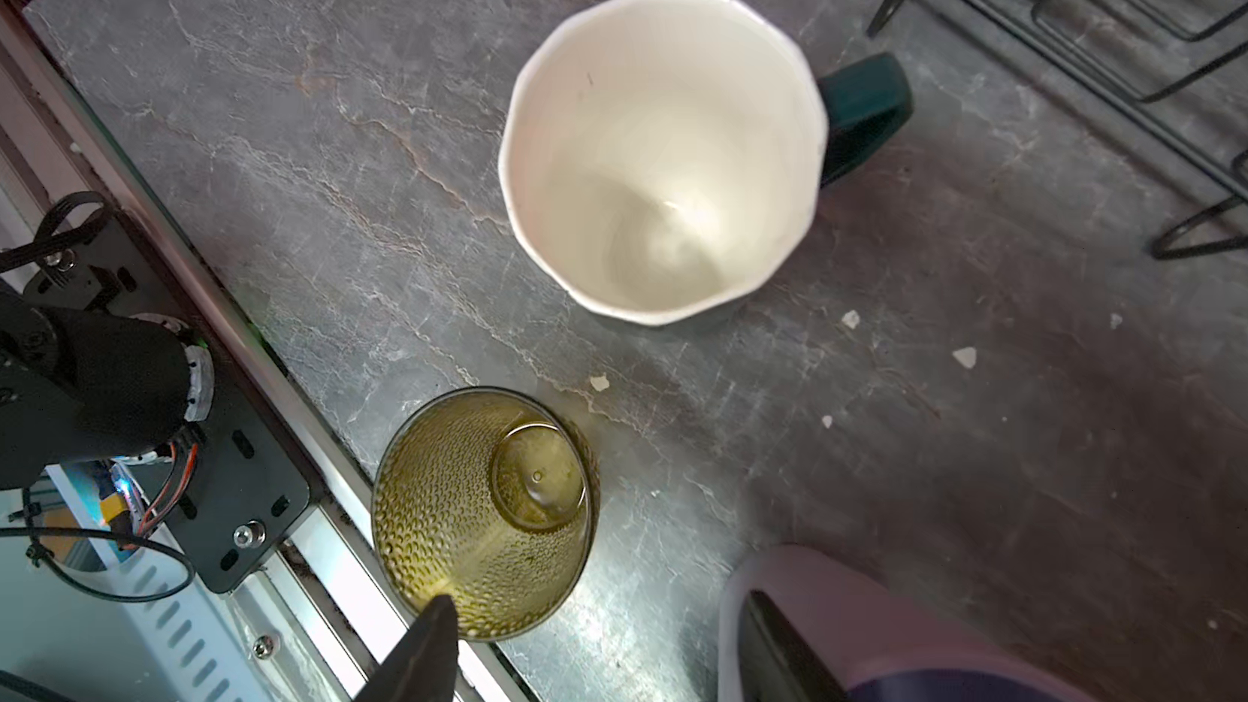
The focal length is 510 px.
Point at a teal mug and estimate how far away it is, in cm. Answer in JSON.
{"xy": [678, 137], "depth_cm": 16.3}
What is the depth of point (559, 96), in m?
0.14
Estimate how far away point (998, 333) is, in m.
0.22
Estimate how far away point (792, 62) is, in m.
0.13
